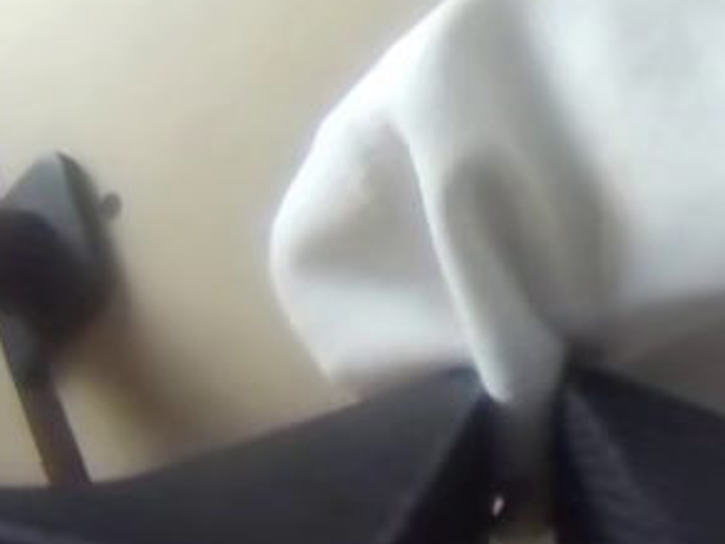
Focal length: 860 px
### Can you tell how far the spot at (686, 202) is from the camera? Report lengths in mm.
Around 107 millimeters

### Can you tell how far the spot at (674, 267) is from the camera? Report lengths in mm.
Around 106 millimeters

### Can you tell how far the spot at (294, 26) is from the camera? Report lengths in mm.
Around 175 millimeters

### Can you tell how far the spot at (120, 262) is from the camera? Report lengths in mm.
Around 203 millimeters

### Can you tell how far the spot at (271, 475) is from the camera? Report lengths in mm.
Around 66 millimeters

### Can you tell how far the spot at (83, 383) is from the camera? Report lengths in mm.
Around 212 millimeters

